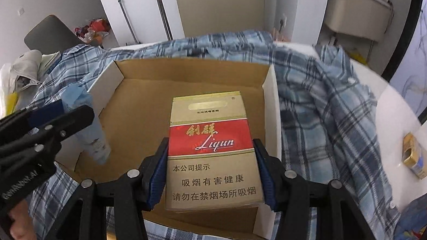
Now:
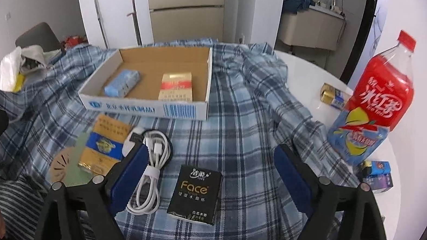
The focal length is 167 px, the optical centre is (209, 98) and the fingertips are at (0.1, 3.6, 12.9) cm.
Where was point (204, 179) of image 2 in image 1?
out of view
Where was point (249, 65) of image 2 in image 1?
[340, 114]
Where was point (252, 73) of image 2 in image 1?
[344, 136]
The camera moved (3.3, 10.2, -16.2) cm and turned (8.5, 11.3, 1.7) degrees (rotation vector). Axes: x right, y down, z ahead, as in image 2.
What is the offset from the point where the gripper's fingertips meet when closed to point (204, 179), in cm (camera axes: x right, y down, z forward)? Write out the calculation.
Same point in image 1: out of view, so can't triangulate
Depth ~ 16.6 cm
Right of the camera ~ -0.5 cm
Down from the camera ~ 8.8 cm
Offset = (right, down, depth) - fingertips = (-0.5, 8.8, 16.6) - (0.1, 3.6, 12.9) = (-0.6, 5.2, 3.7) cm
Would the fingertips close on that exact spot? no
